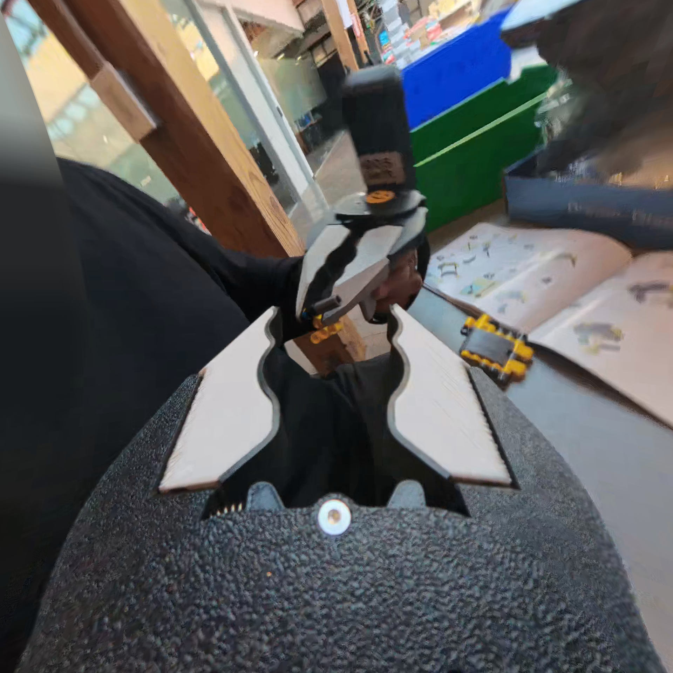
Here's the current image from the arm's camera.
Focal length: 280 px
Please estimate how far the open instruction booklet at (528, 269) lies from the wooden post at (204, 164).
About 779 millimeters, straight-line.
Which lies at a shorter distance from the camera: the open instruction booklet at (528, 269) or the point at (435, 267)?
Should be the open instruction booklet at (528, 269).
If I'm looking through this camera, how far away is the wooden post at (204, 164)?
The wooden post at (204, 164) sits about 717 millimeters away.
Camera distance of the point at (566, 413)?
I'd say 196 millimeters.
Depth reading at the point at (459, 161)?
379 millimeters from the camera.
